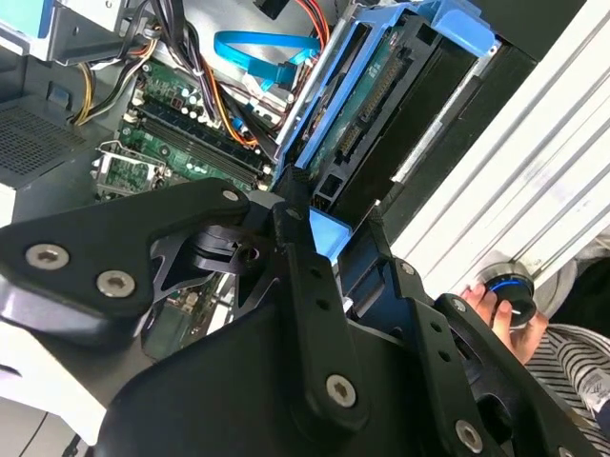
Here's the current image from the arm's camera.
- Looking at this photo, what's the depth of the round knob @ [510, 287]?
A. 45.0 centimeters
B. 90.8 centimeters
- A. 45.0 centimeters
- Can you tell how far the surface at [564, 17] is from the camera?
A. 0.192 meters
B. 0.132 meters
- A. 0.192 meters
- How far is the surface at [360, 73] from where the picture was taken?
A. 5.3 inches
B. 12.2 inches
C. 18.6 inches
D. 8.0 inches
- A. 5.3 inches
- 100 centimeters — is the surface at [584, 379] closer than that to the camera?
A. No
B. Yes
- B. Yes
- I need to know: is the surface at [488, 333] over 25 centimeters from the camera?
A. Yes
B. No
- B. No
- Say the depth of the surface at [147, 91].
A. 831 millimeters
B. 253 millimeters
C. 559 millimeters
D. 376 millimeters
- D. 376 millimeters
